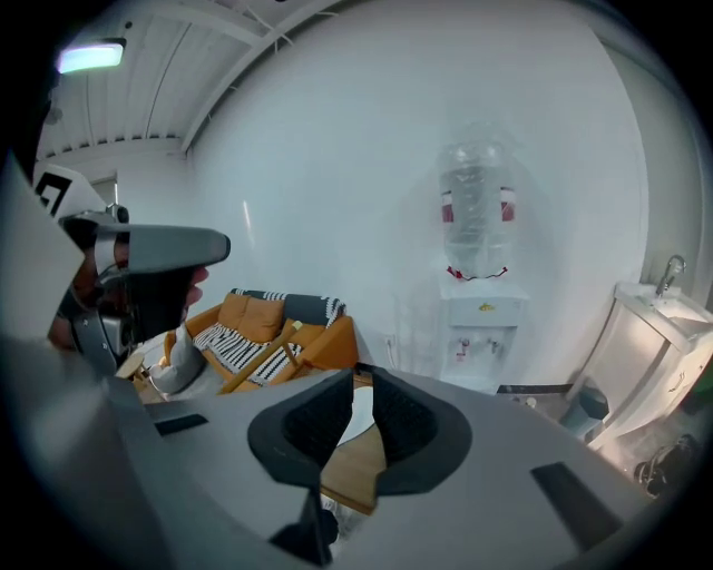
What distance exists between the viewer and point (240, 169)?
3.580ft

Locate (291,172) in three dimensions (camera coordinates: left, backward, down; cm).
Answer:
(42.8, -90.5, -72.9)

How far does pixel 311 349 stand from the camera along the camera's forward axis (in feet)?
2.666

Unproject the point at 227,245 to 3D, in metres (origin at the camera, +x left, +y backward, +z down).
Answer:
(0.108, -0.116, -0.034)

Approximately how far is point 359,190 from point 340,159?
210 millimetres

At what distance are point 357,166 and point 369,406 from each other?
97.7 cm

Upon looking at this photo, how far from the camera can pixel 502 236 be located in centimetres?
40.0

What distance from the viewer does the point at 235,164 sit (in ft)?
3.593

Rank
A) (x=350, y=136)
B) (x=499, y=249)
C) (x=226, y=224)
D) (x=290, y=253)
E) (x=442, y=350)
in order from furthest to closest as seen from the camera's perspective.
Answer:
(x=226, y=224)
(x=290, y=253)
(x=350, y=136)
(x=442, y=350)
(x=499, y=249)

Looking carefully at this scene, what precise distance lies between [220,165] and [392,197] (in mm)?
1837

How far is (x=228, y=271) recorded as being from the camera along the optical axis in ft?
5.468

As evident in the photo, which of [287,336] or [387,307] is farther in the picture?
[387,307]

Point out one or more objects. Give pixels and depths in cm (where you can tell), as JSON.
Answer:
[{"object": "white slipper", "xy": [359, 421], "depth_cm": 32.9}, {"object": "table", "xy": [353, 470]}]

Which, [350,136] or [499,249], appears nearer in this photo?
[499,249]

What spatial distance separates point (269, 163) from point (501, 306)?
152.6cm

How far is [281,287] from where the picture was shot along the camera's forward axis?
4.335 ft

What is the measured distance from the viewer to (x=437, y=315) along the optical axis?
2.744 ft

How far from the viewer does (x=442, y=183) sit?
0.473 meters
